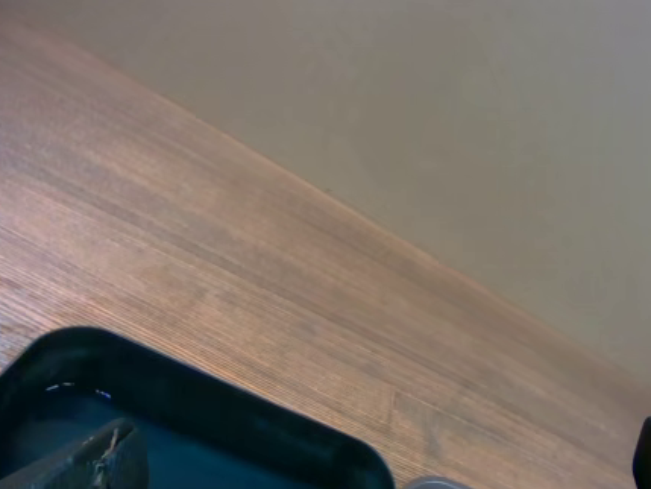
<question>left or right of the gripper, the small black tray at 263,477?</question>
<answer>Left</answer>
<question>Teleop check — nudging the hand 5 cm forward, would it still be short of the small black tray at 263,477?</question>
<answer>Yes</answer>
